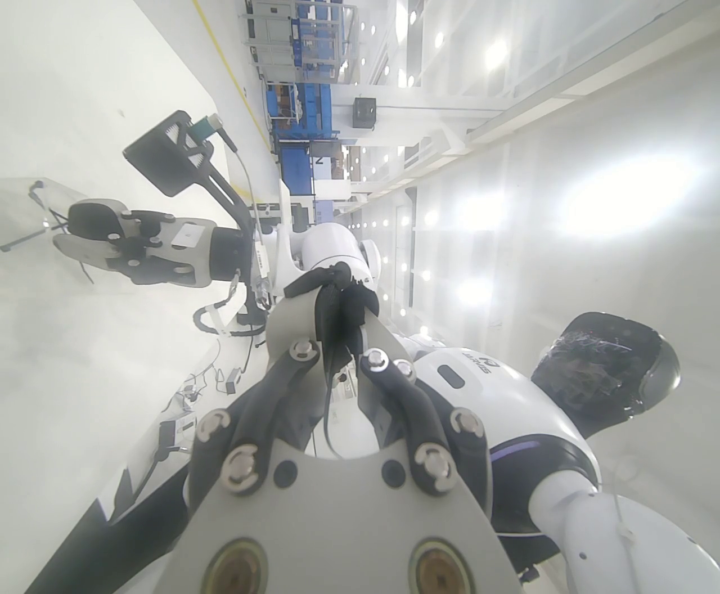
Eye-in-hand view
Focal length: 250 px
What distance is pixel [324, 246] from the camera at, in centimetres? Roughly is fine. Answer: It's 28 centimetres away.
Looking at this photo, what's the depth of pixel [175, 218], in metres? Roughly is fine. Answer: Approximately 0.25 metres.
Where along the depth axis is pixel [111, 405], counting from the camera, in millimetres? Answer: Close to 289 millimetres.
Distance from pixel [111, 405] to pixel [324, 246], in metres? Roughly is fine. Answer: That's roughly 0.31 metres.
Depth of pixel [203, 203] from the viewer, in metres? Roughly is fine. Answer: Roughly 0.59 metres from the viewpoint.
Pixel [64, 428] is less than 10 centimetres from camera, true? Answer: No
